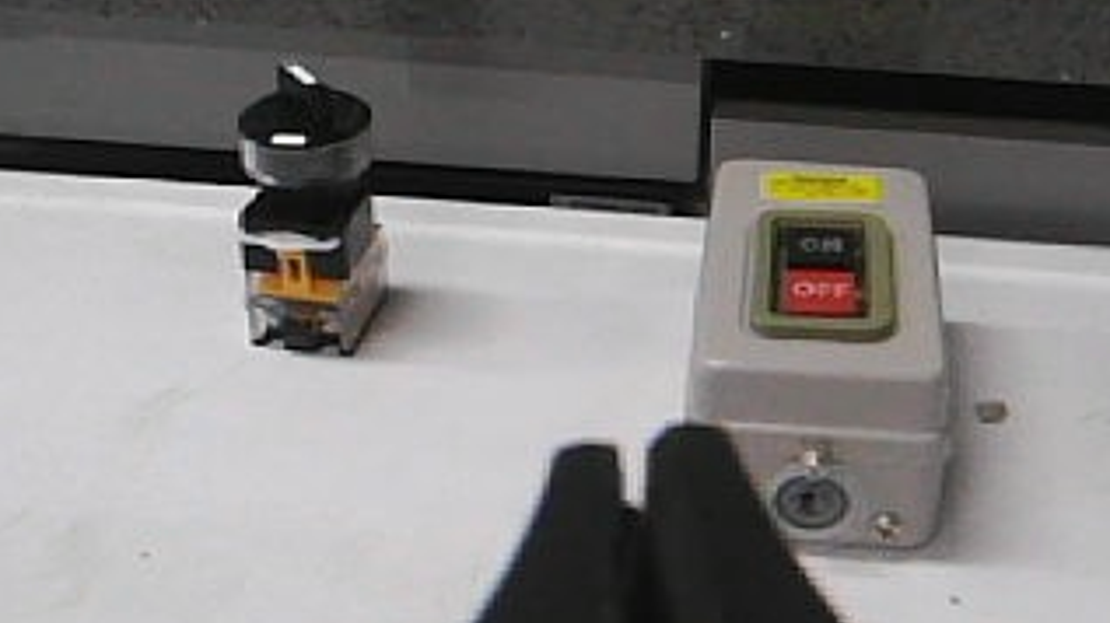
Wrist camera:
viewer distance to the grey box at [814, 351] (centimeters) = 38.3
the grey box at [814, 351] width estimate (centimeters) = 5.8
